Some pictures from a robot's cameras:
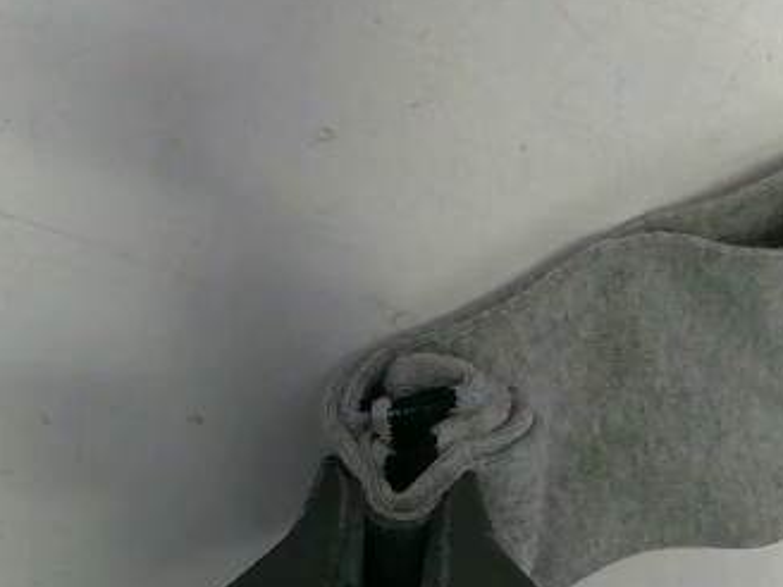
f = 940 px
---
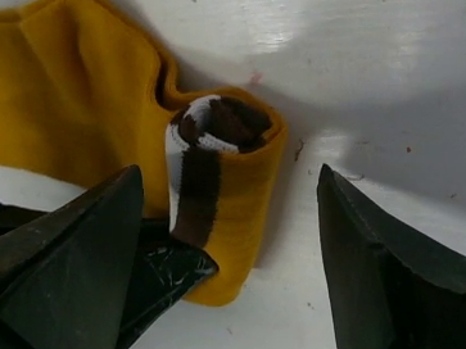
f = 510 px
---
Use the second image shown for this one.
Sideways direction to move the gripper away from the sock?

Right.

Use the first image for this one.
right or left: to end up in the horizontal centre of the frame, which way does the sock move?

Left.

